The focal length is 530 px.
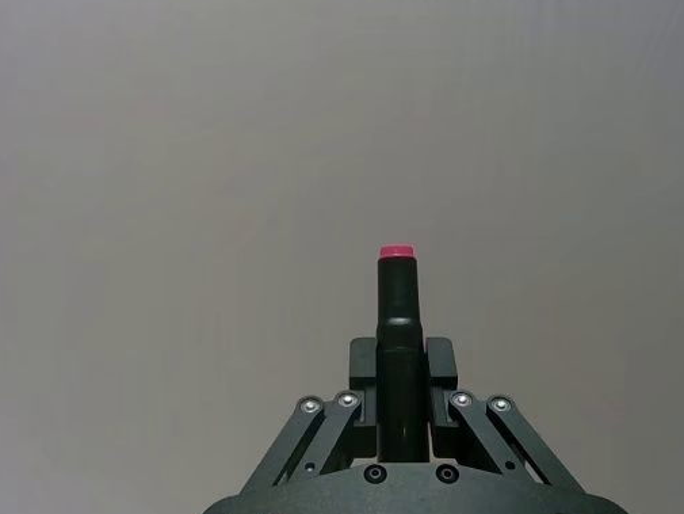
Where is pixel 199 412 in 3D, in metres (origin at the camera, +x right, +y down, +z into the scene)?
(-0.086, 0.094, 0.329)

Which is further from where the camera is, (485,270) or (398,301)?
(485,270)

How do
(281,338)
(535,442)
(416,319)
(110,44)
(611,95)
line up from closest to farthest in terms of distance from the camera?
(535,442) < (416,319) < (611,95) < (281,338) < (110,44)

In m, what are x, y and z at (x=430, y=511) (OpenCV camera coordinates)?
(0.020, 0.057, 0.120)

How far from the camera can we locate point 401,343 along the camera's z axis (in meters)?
0.167

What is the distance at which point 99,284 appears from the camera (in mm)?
350

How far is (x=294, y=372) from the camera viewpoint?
0.304 m

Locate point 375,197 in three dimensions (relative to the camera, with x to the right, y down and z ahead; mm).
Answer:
(18, -32, 280)

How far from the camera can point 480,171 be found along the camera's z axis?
0.260 meters

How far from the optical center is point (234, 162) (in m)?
0.309

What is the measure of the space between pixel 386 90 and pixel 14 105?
0.262 m

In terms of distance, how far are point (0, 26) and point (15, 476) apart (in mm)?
311

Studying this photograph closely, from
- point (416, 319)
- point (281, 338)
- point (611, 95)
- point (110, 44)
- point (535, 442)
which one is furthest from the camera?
point (110, 44)

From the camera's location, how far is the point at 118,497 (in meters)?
0.355

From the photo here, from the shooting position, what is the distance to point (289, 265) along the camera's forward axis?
0.301 m

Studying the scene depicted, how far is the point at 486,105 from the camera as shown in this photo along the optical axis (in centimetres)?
25.7

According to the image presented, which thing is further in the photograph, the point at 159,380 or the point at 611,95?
the point at 159,380

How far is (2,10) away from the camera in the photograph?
0.363m

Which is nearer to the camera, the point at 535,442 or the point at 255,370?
the point at 535,442

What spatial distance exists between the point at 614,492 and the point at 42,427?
0.357 metres

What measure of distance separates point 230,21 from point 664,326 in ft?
0.909

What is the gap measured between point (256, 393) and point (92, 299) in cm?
13.0

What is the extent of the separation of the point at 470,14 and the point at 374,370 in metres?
0.189
